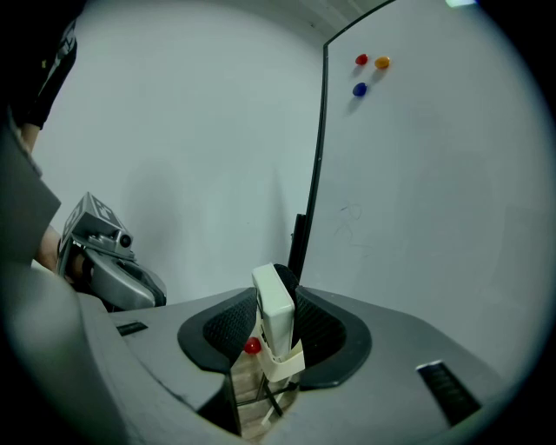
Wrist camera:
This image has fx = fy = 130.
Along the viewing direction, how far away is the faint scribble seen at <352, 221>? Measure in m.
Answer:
That's 0.170m.
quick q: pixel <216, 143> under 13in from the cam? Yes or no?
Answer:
no
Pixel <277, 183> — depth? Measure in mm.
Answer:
It's roughly 727mm from the lens.
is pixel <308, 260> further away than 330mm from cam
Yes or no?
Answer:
no
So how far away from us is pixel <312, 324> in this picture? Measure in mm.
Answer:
Looks like 72mm.
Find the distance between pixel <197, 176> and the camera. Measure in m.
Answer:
Approximately 0.528m.
